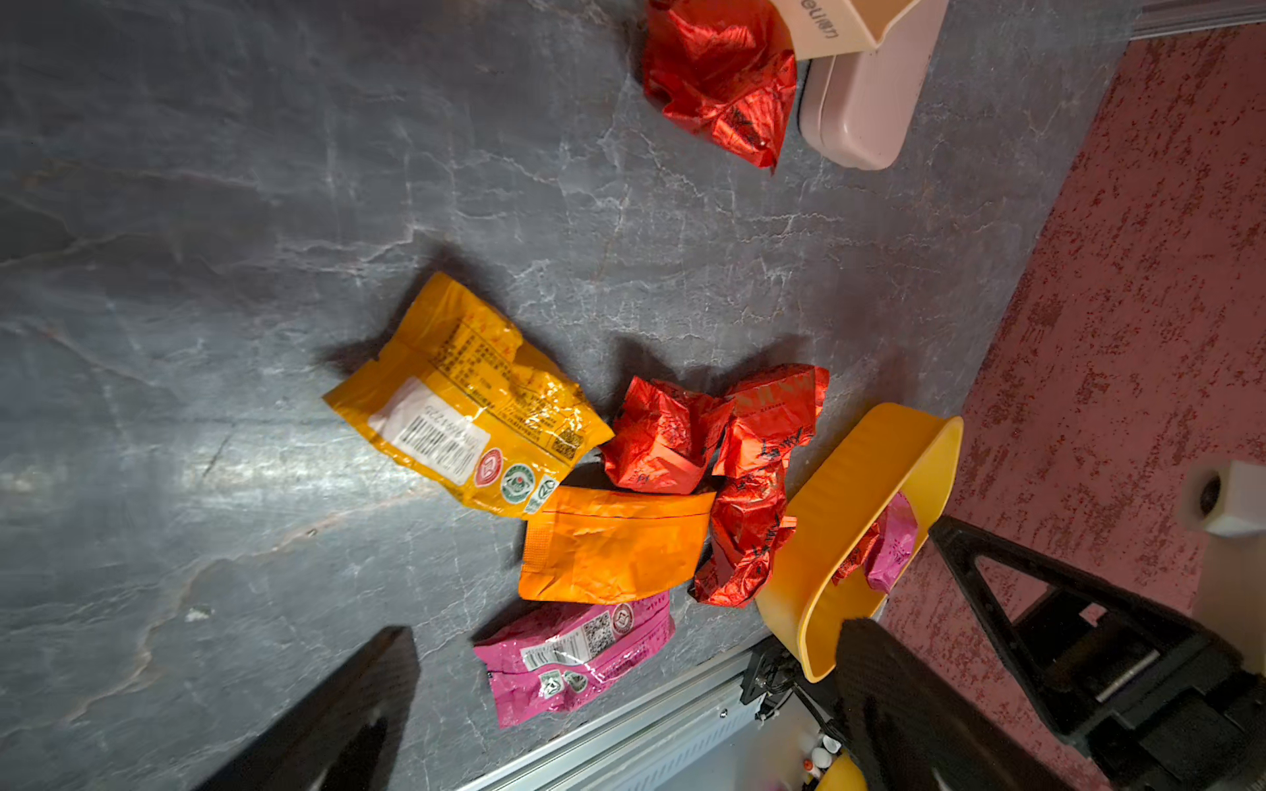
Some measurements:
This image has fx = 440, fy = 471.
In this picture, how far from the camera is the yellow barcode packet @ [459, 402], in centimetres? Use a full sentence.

Looking through the camera, the yellow barcode packet @ [459, 402] is about 14.7cm away.

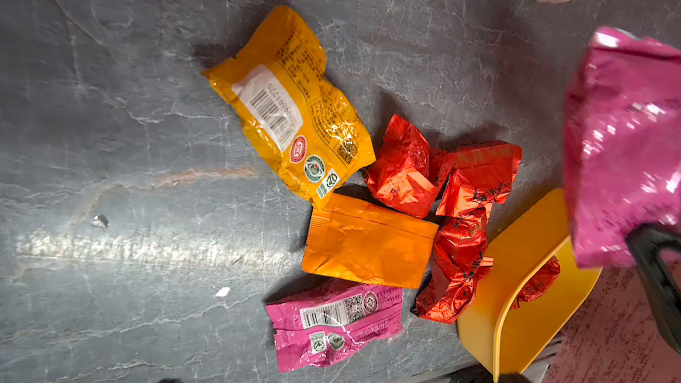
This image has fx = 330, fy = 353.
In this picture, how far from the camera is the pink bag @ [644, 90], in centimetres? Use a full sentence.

Looking through the camera, the pink bag @ [644, 90] is about 16.4cm away.

